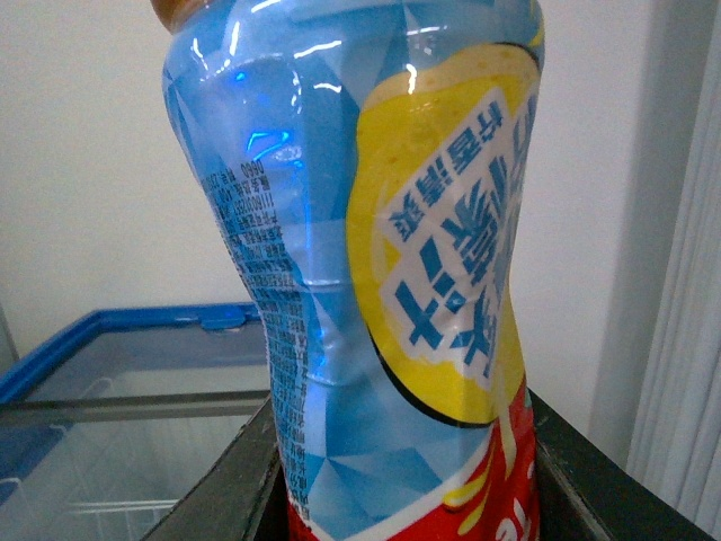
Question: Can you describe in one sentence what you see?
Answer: A shiny blue and red package with a yellow label fills the middle of my view at my gripper, with a blue-rimmed, clear-looking box and a white wall behind it.

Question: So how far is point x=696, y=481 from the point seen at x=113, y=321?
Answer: about 103.0 cm

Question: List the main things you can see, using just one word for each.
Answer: Package, gripper, box, wall

